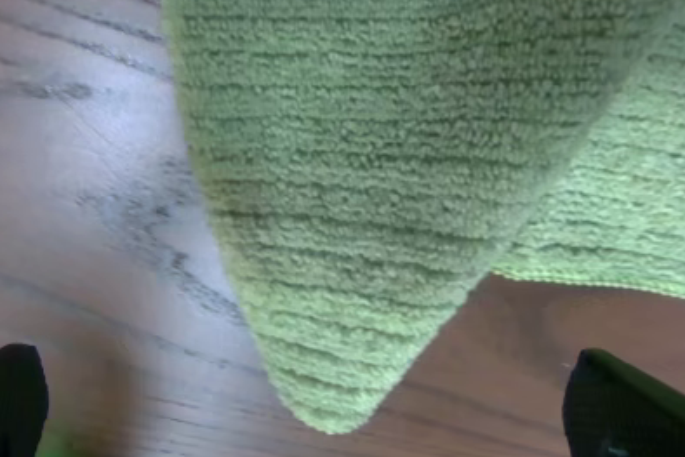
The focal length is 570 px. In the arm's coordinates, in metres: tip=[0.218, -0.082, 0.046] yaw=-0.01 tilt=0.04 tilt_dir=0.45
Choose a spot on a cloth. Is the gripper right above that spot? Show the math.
Cloth: at (513, 52)
Spot straight below the gripper: (289, 210)
Gap right in the image ~ 0.047 m
Gap up in the image ~ 0.044 m
Image right, in the arm's axes = (cos(yaw), sin(yaw)) = (cos(-0.01), sin(-0.01)) = (1.000, -0.010)
Image up, in the arm's axes = (-sin(yaw), cos(yaw)) = (0.010, 1.000)
Move = gap right * image right + gap up * image up = 0.047 * (1.000, -0.010) + 0.044 * (0.010, 1.000) = (0.047, 0.044) m
Target = tip + move = (0.218, -0.082) + (0.047, 0.044) = (0.265, -0.038) m
Distance to move = sqrt(0.047**2 + 0.044**2) = 0.064 m
Lined up (within 0.02 m)? 0.064 >= 0.02, so no
